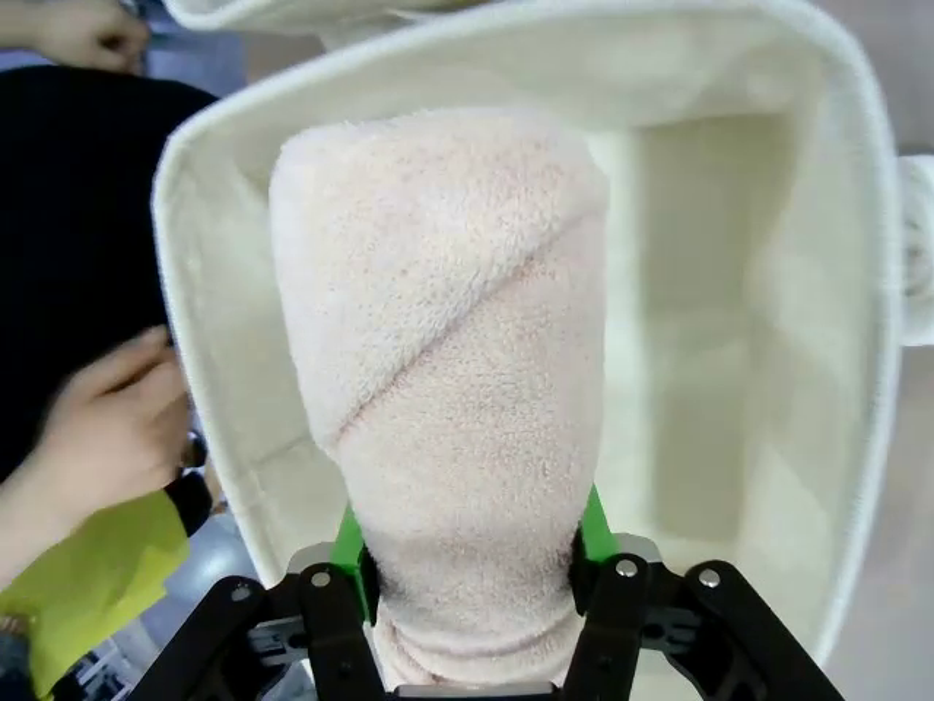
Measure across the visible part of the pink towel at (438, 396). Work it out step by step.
Real size ≈ 6.2 cm
Edge pixels: (302, 396), (601, 396)
Apparent size = 601 - 302 = 299 px
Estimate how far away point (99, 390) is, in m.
0.288
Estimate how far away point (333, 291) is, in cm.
9.3
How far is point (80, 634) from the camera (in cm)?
94.8
